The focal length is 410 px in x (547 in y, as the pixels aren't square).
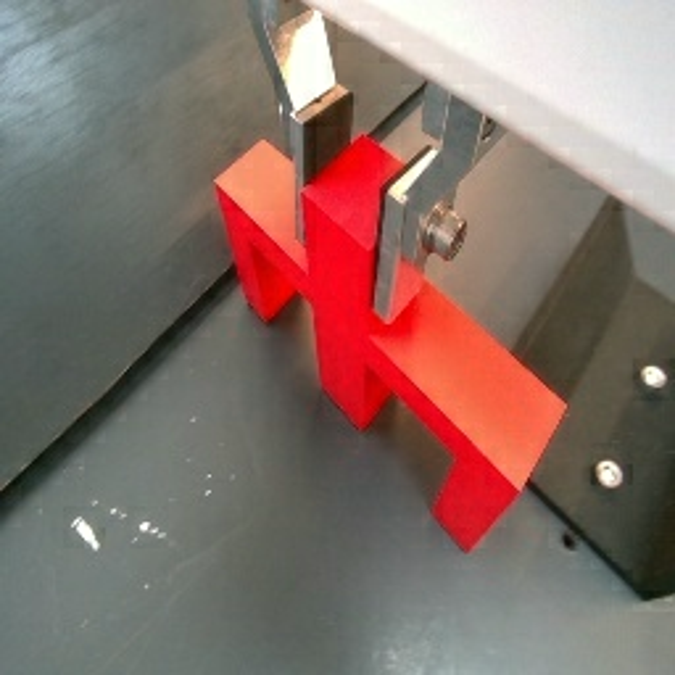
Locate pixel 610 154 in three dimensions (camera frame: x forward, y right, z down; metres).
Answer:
(0.060, 0.042, -0.021)

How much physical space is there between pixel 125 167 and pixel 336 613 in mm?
196

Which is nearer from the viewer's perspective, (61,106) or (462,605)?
(462,605)

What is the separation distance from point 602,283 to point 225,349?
205mm

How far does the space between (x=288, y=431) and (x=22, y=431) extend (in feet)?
0.428

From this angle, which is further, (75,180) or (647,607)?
(75,180)

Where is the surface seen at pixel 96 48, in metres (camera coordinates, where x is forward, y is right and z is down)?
(0.210, -0.120, -0.112)

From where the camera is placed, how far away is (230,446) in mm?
209

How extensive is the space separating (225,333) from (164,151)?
3.23 inches

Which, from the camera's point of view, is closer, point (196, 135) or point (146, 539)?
point (146, 539)

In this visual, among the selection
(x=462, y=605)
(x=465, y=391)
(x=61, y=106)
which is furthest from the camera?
(x=61, y=106)

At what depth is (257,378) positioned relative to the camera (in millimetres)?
225

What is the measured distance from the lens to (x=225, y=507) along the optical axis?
196 mm

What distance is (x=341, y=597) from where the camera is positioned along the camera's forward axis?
17.8 centimetres

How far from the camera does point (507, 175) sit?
0.282m

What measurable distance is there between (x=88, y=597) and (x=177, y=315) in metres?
0.111

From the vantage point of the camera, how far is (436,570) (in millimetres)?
181

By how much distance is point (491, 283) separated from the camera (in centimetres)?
24.5

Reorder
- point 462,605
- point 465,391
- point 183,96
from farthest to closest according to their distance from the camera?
point 183,96, point 462,605, point 465,391

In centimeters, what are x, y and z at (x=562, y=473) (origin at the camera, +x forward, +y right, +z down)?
(18.9, 10.8, 4.6)

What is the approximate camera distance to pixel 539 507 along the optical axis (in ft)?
0.625

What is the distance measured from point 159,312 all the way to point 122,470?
0.216 feet

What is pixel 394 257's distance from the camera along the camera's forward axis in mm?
131
